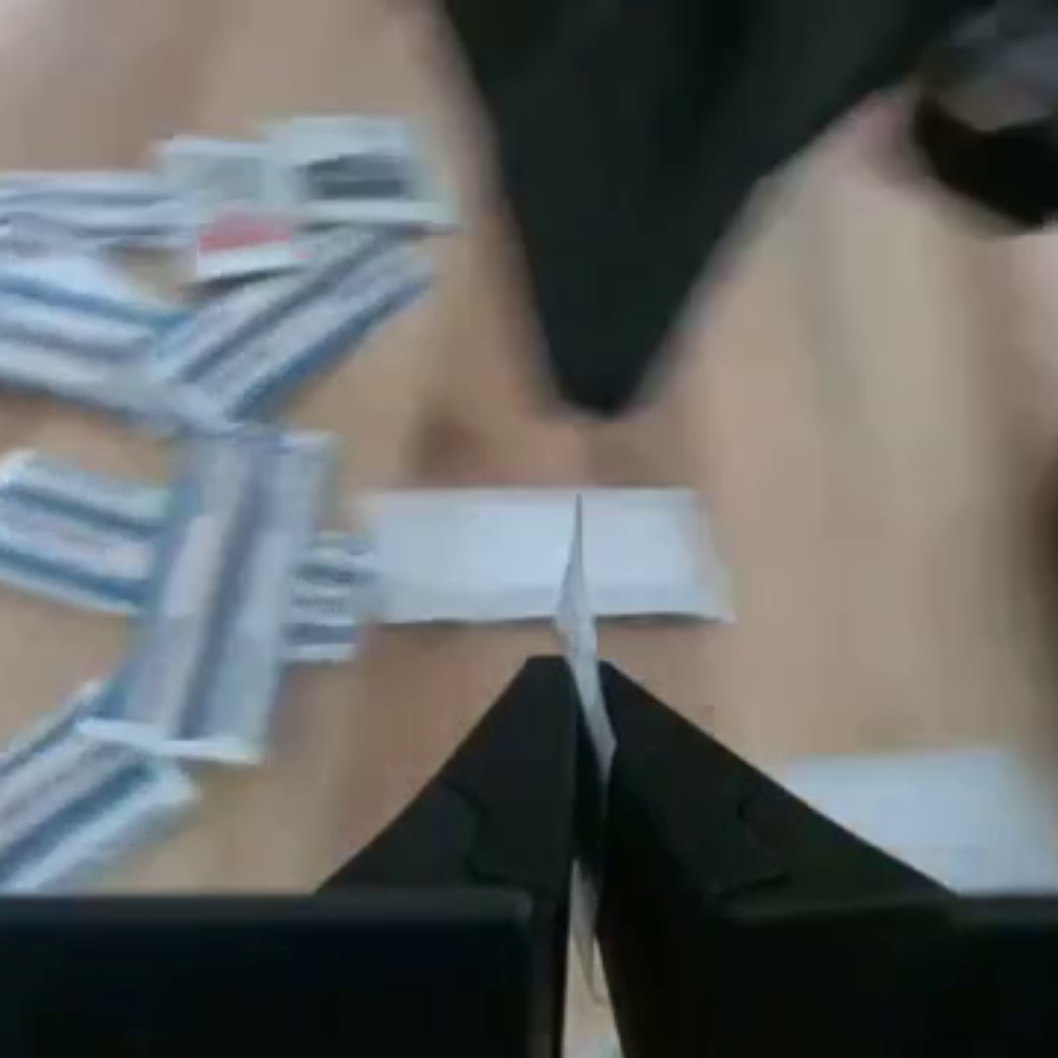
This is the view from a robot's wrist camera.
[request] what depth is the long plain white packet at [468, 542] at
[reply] That's 22.7 centimetres.
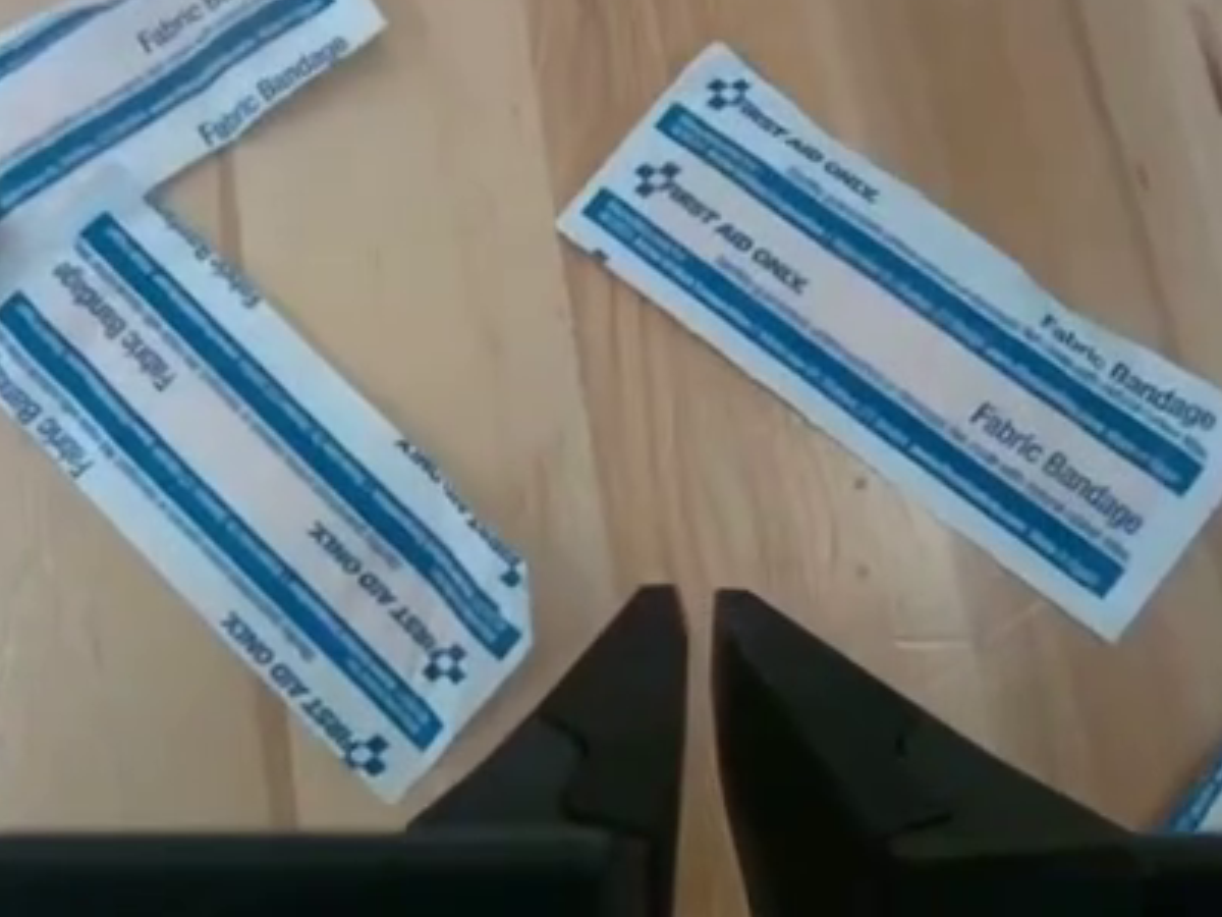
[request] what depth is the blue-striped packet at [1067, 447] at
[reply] That's 13.1 centimetres.
